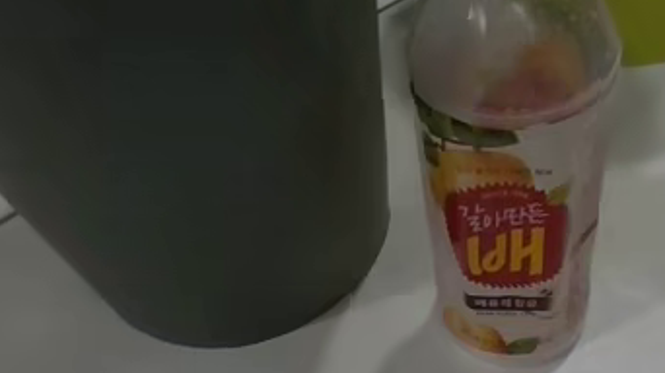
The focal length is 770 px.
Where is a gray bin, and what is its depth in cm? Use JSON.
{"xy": [174, 55], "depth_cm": 21.9}
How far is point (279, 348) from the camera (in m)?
0.355
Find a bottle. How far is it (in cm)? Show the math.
Pixel: (510, 113)
Edges: (409, 74), (607, 100)
Apparent size = √((607 − 409)² + (100 − 74)²) = 200 px
Real size ≈ 6.0 cm
Distance = focal length × real size ÷ apparent size = 770 × 6.0 ÷ 200 = 23.1 cm
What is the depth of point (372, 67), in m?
0.301
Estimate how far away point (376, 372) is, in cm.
34.2
